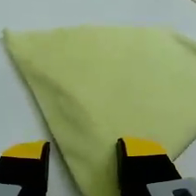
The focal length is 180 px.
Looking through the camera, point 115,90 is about 19.2 cm away.
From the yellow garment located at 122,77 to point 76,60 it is 5.7 cm.
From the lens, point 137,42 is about 28.4 cm away.
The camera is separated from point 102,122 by 15.8 cm.
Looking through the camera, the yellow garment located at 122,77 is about 21.3 cm away.
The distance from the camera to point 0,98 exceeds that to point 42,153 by 5.0 cm.
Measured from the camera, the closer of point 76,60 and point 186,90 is point 76,60.
